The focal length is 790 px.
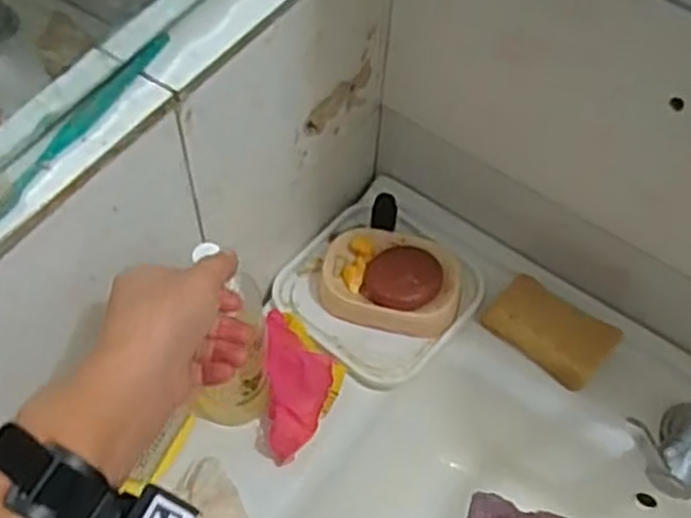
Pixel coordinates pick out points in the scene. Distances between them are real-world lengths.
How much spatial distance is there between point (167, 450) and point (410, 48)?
41.2cm

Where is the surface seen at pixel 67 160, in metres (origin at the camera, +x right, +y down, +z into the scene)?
(-0.159, -0.055, 0.472)

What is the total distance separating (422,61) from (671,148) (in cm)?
22.7

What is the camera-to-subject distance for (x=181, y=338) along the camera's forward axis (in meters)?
0.432

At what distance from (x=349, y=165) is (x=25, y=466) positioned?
513 millimetres

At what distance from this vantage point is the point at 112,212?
1.686 ft

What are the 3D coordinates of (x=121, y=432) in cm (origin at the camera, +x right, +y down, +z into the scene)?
(-11.3, 8.8, 39.3)

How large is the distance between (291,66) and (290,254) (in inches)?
8.77

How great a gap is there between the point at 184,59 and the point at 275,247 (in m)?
0.253

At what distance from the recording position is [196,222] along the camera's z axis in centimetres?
60.5

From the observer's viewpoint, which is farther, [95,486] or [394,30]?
[394,30]

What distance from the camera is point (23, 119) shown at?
48.8 cm

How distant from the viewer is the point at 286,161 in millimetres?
685

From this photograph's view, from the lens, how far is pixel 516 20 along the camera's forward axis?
692mm

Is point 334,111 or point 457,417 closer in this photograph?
point 334,111

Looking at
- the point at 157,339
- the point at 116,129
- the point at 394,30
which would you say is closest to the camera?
the point at 157,339

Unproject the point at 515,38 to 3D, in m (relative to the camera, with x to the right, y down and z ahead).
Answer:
(0.144, -0.183, 0.700)

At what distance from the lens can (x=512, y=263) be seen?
0.824m

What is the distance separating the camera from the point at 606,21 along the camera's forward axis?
65.9cm

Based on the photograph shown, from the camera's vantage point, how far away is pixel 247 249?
697 mm

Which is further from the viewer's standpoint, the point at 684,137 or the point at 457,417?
the point at 457,417

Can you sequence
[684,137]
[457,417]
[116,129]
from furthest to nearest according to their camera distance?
[457,417] → [684,137] → [116,129]

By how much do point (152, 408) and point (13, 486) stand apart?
0.080m
